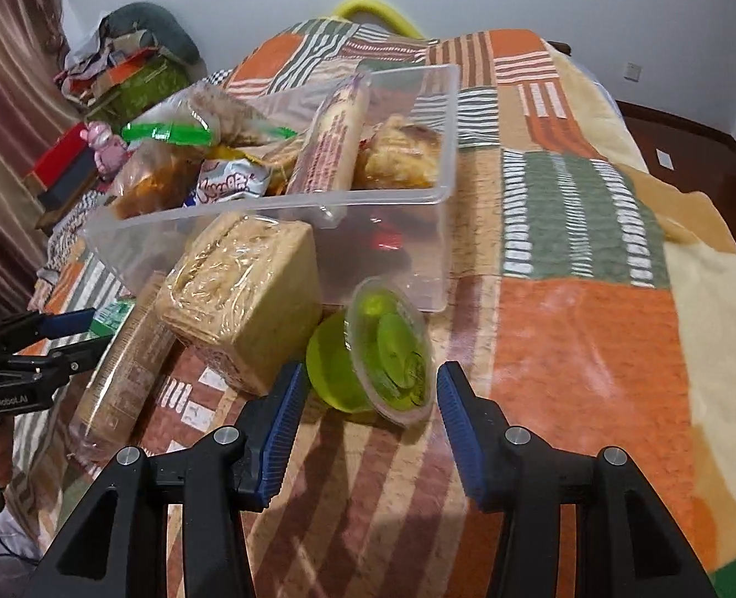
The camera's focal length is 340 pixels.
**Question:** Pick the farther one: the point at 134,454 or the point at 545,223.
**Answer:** point at 545,223

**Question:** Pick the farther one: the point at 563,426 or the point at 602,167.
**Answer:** point at 602,167

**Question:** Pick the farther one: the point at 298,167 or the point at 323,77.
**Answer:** point at 323,77

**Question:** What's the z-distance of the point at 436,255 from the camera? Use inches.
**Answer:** 5.0

